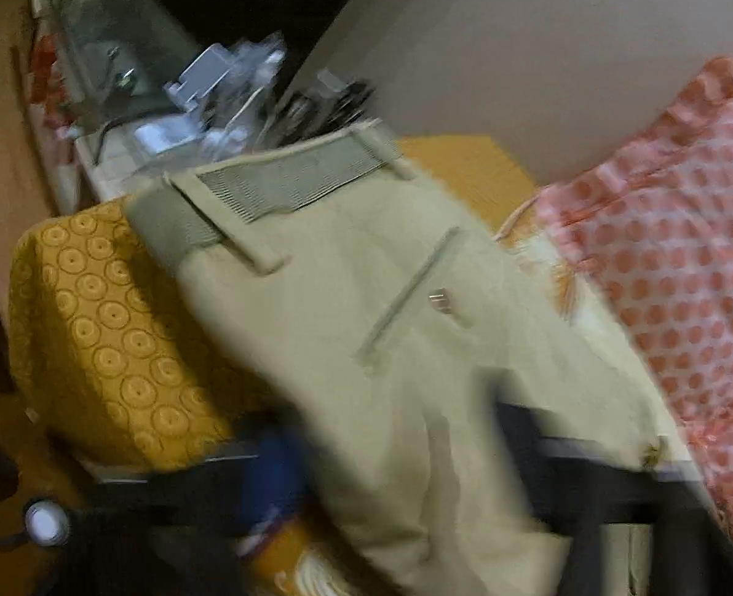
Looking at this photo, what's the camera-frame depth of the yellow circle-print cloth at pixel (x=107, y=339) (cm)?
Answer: 9.8 centimeters
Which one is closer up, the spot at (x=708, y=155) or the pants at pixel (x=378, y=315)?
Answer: the pants at pixel (x=378, y=315)
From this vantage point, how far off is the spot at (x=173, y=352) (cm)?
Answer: 11.1 centimeters
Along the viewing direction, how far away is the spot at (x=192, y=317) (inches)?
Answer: 4.8 inches
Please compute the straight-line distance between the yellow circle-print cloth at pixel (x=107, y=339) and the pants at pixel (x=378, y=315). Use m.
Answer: 0.095 meters
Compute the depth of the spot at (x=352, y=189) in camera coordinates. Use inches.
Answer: 7.0 inches
